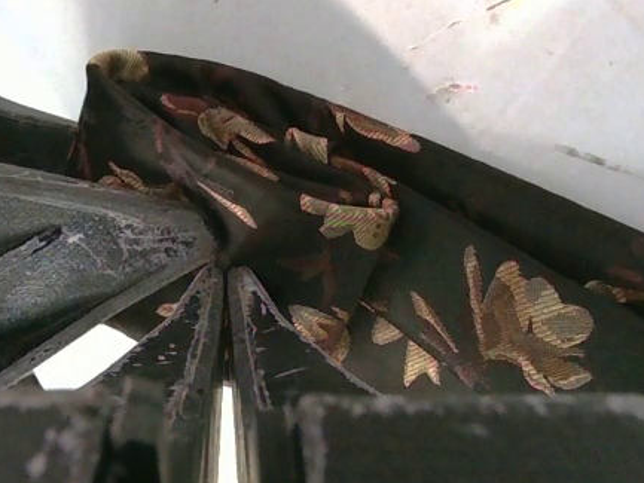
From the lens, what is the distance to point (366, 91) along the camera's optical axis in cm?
15.6

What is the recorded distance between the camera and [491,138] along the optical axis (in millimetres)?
142

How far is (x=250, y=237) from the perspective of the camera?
0.139 metres

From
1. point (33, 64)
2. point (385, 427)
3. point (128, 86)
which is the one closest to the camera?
point (385, 427)

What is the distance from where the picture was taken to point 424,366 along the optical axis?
0.149m

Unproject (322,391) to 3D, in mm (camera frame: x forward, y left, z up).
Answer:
(79, 0, -18)

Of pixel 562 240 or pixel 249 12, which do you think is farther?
pixel 249 12

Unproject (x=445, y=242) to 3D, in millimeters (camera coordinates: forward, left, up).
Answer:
(142, -25, 0)

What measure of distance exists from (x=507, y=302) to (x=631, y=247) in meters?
0.024

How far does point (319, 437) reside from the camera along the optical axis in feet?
0.111

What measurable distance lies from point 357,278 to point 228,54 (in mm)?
76

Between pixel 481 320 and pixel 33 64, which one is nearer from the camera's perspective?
pixel 481 320

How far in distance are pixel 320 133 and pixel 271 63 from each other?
27mm

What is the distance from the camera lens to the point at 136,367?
86 millimetres

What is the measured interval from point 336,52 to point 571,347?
0.275 feet

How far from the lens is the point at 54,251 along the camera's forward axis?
0.137 meters

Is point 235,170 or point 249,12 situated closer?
point 235,170

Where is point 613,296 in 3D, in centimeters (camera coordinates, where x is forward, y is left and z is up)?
(12.8, -5.3, -1.0)

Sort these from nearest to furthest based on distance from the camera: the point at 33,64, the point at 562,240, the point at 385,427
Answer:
the point at 385,427
the point at 562,240
the point at 33,64

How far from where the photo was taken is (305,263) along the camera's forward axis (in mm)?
143

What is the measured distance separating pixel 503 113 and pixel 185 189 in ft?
0.228

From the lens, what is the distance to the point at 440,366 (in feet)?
0.482

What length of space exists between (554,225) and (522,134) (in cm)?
2.0
